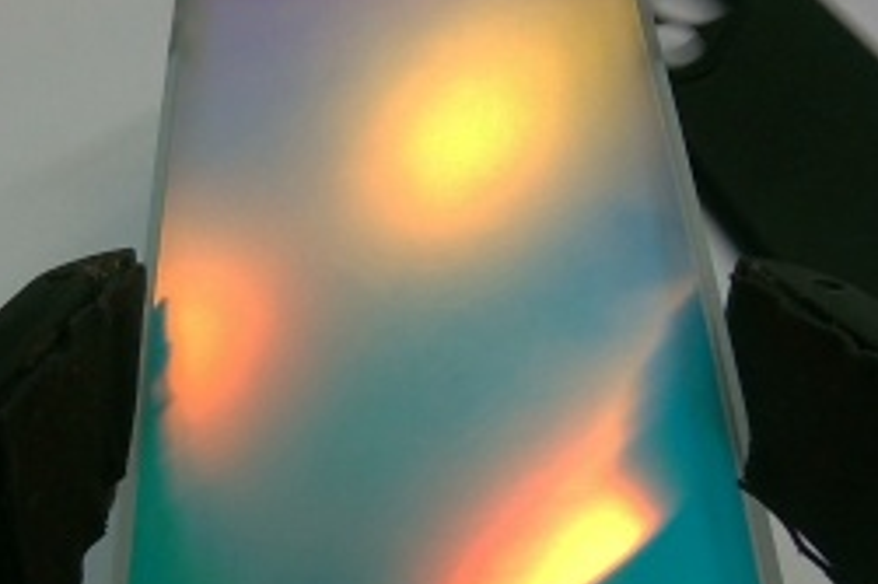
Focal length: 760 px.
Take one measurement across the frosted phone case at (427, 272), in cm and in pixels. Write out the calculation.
Physical size ≈ 6.5 cm
Edge pixels: (155, 272), (701, 272)
Apparent size = 701 - 155 = 546 px
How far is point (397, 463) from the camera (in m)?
0.081
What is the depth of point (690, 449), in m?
0.083
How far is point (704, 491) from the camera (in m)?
0.081
